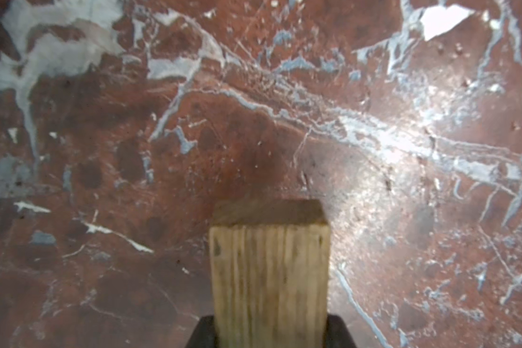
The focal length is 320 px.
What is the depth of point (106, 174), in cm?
11.4
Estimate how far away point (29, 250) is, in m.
0.119
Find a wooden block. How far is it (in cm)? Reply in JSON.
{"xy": [269, 240], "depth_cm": 7.5}
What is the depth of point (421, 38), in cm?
10.6
